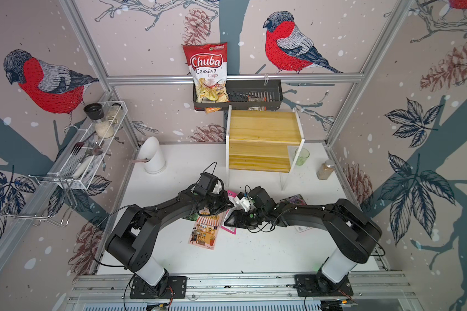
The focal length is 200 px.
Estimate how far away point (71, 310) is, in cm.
71.8
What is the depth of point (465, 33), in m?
0.56
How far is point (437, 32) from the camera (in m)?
0.64
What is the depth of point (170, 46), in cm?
87.2
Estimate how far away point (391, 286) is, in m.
0.76
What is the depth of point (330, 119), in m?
1.20
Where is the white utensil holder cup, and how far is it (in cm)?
(149, 148), 106.0 cm
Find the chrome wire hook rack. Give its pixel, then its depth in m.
(40, 199), 0.582 m
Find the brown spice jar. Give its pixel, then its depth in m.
(325, 170), 0.999 m
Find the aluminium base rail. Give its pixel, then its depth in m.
(216, 295), 0.736 m
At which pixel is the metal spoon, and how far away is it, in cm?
(97, 150), 71.9 cm
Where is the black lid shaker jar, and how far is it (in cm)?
(103, 126), 79.3 cm
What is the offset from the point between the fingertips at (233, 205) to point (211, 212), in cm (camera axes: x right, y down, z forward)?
-9.1, 1.4, -5.9
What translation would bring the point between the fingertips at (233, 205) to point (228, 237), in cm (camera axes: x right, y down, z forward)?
-2.2, 13.3, -0.7
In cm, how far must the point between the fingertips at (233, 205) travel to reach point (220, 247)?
17.9
